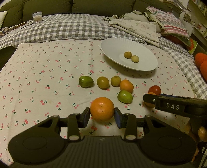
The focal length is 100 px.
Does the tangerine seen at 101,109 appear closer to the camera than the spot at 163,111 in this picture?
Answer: yes
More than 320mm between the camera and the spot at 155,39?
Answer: yes
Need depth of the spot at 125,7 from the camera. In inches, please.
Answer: 25.9in
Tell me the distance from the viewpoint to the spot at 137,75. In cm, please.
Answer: 28.8cm
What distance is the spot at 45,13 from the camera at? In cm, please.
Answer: 60.7cm
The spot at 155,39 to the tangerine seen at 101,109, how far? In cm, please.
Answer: 53.9cm
